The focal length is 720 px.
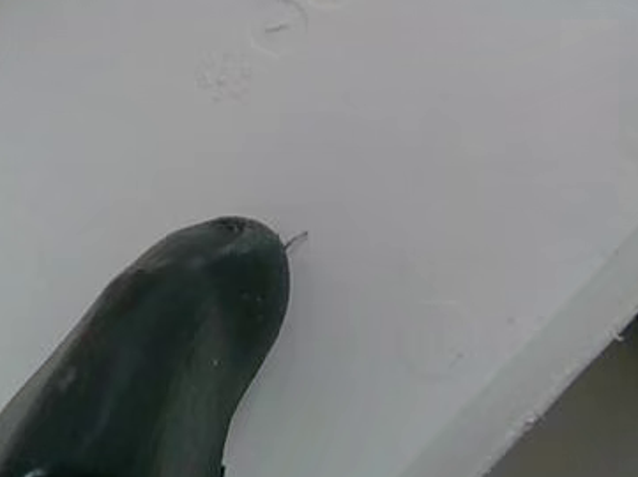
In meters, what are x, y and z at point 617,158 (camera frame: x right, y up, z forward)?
(0.045, 0.012, 0.103)

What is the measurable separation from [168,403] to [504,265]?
55mm

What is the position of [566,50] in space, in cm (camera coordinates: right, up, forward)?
(3.8, 2.9, 10.5)

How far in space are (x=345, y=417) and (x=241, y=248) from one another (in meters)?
0.030

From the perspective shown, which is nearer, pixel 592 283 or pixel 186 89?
pixel 592 283

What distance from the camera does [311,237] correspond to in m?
0.116

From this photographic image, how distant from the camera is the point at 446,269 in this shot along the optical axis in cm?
10.4

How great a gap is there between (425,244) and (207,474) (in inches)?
1.91

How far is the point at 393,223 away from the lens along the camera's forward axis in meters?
0.109

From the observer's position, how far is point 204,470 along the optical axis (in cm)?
7.1

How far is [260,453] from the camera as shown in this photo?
102 millimetres

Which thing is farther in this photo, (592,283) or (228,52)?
(228,52)

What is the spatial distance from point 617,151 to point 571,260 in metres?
0.018

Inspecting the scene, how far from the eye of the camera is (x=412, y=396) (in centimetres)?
10.1

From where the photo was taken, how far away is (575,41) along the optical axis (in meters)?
0.105

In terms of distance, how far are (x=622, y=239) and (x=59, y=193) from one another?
0.100 metres

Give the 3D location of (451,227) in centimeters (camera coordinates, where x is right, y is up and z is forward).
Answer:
(2.0, 0.2, 10.5)

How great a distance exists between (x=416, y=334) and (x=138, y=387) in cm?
4.9

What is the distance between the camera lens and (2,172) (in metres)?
0.143

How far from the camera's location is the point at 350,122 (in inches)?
4.65
